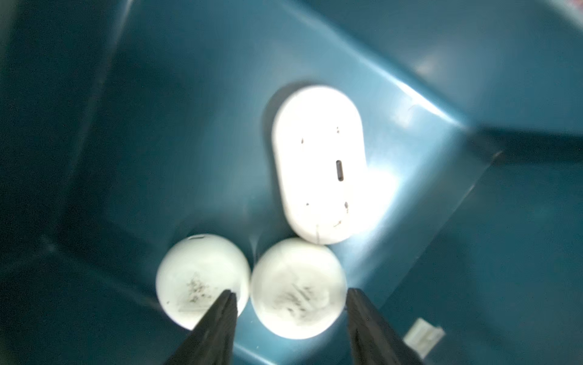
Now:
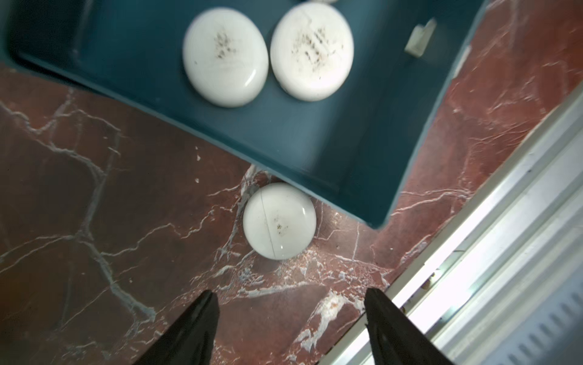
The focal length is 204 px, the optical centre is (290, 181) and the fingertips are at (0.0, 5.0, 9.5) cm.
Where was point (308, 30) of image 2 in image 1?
[294, 288]
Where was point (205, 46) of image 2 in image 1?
[177, 290]
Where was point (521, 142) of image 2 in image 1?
out of view
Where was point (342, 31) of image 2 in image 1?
[333, 285]
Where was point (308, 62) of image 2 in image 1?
[292, 317]
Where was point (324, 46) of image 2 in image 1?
[311, 303]
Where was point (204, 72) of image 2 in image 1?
[177, 312]
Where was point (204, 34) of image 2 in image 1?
[177, 278]
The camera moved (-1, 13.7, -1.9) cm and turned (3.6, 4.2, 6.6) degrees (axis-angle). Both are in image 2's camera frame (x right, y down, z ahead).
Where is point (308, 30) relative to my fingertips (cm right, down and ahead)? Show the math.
In image 1: (294, 288)
Lens distortion: small
Without the rotation = (294, 288) rotated by (-3.6, -4.2, -6.6) degrees = (292, 304)
Disparity in y = 304 − 30 = 274 px
Pixels from centre = 304 − 181 = 123 px
Depth = (focal length × move down − pixels from centre × move ahead) / disparity = (204 × 13.7 − 123 × (-1.9)) / 274 = (2794.8 − (-233.7)) / 274 = 3028.5 / 274 = 11.1 cm
Right of the camera ≈ 1.0 cm
Down from the camera ≈ -7.7 cm
From the fingertips = (right, down, depth) − fingertips = (1.0, -7.7, 11.1) − (0.0, 5.0, 9.5) = (1.0, -12.7, 1.6) cm
Between the fingers? no
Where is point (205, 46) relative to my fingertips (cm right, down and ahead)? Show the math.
In image 1: (177, 290)
Lens distortion: small
Without the rotation = (177, 290) rotated by (-3.6, -4.2, -6.6) degrees = (167, 327)
Disparity in y = 327 − 46 = 281 px
Pixels from centre = 327 − 181 = 146 px
Depth = (focal length × move down − pixels from centre × move ahead) / disparity = (204 × 13.7 − 146 × (-1.9)) / 281 = (2794.8 − (-277.4)) / 281 = 3072.2 / 281 = 10.9 cm
Right of the camera ≈ -4.6 cm
Down from the camera ≈ -6.8 cm
From the fingertips = (right, down, depth) − fingertips = (-4.6, -6.8, 10.9) − (0.0, 5.0, 9.5) = (-4.6, -11.8, 1.4) cm
Between the fingers? no
